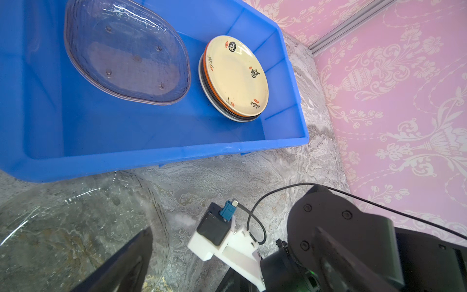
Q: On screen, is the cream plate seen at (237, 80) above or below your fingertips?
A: The cream plate seen at (237, 80) appears above the fingertips in the photo.
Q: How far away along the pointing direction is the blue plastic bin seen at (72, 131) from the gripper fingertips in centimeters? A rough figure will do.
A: Estimated 10cm.
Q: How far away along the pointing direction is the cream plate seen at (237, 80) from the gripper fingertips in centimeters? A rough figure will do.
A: Estimated 28cm.
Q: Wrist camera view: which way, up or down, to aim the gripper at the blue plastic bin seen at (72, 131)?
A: Needs to go up.
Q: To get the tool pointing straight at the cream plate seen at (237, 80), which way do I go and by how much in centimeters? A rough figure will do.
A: Just 1cm to the right and 5cm up.
